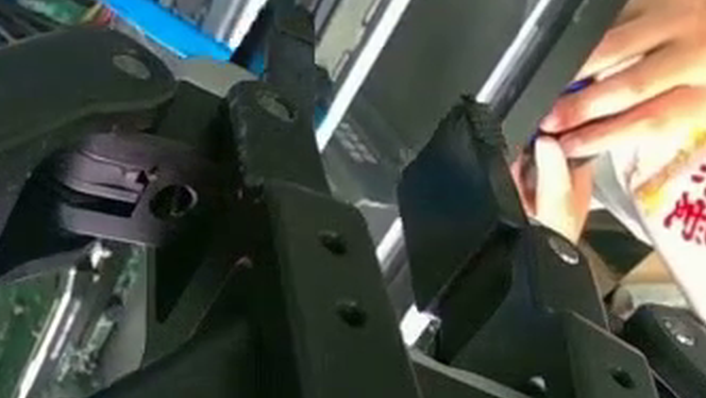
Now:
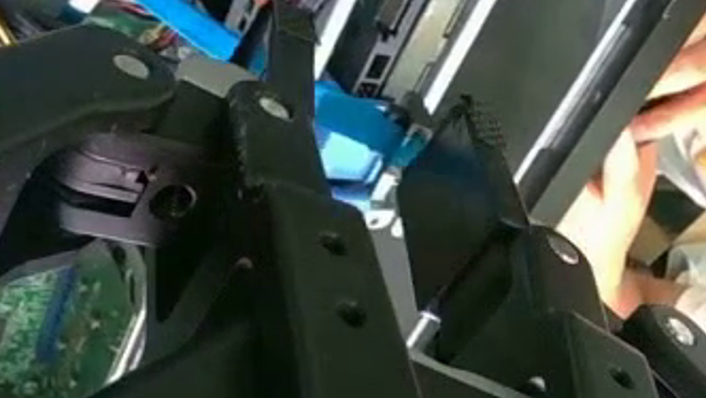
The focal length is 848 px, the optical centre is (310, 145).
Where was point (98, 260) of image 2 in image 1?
hidden
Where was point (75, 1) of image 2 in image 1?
out of view
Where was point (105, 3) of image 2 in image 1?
out of view
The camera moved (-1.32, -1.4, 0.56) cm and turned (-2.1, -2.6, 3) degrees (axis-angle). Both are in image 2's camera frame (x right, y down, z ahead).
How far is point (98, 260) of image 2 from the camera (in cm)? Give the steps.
Match in image 1: hidden, so can't triangulate
Depth ≈ 38.6 cm
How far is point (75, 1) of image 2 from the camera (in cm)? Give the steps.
Match in image 1: out of view, so can't triangulate
Depth ≈ 28.3 cm
